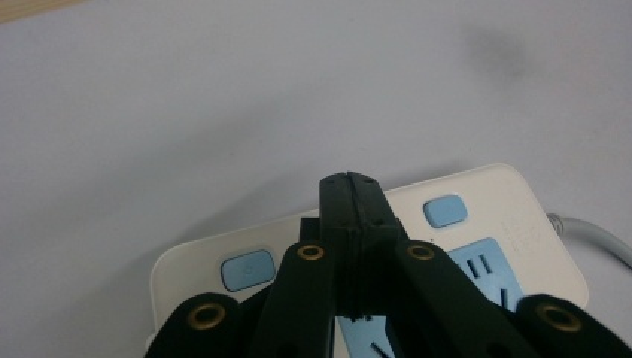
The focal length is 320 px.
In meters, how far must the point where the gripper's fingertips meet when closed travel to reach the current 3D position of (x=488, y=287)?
0.069

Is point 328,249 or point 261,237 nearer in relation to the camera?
point 328,249

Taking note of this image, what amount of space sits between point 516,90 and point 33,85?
0.286 metres

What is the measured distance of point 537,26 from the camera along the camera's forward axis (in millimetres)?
256

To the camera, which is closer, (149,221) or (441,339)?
(441,339)

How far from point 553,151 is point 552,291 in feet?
0.364

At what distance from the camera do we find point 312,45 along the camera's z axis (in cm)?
20.4

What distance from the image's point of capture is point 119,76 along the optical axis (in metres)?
0.171

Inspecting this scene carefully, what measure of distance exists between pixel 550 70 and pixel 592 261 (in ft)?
0.463

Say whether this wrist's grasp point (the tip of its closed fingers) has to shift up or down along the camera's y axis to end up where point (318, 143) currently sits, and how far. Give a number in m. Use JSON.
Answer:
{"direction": "up", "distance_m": 0.027}

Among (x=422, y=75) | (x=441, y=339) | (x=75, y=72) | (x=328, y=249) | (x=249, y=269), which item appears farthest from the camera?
(x=422, y=75)

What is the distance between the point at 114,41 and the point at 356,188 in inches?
6.71

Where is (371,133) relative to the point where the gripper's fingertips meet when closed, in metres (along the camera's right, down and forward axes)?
(0.022, -0.034, 0.071)

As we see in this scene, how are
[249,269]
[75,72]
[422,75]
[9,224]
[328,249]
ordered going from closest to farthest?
[328,249] < [249,269] < [9,224] < [75,72] < [422,75]

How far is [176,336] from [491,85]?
236 millimetres

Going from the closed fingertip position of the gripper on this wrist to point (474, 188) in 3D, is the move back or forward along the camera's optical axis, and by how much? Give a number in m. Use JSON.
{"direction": "forward", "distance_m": 0.032}

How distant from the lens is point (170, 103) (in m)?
0.170

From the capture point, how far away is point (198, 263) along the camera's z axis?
113 millimetres

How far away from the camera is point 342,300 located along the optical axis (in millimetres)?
80

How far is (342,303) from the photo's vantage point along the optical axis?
0.264 feet

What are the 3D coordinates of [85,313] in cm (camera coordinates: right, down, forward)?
(-9.1, 5.3, 12.6)

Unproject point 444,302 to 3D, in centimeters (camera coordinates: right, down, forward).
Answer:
(2.3, 2.2, 5.7)

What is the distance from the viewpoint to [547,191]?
19.1 cm

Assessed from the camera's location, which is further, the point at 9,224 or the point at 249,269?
the point at 9,224

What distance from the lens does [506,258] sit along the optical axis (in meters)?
0.133

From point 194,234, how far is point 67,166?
67mm

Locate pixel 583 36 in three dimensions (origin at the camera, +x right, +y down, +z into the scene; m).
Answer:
(0.217, -0.116, 0.261)
